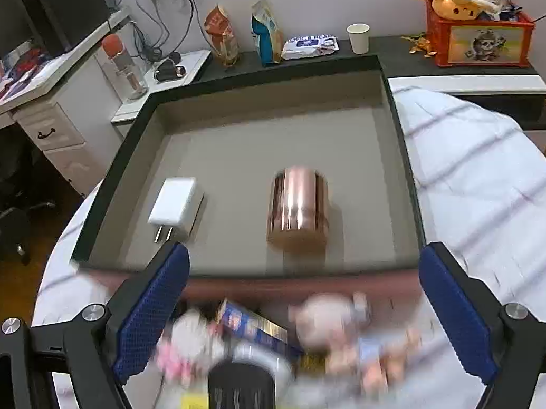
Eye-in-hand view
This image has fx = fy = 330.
Operator: To shove the white plug charger toward the middle of the image, which side of it do you press on, right or left?
Robot: Left
Operator: In an unaltered print of this photo, which half, left or right, should you tell a friend to check for the white plug charger?
Robot: Left
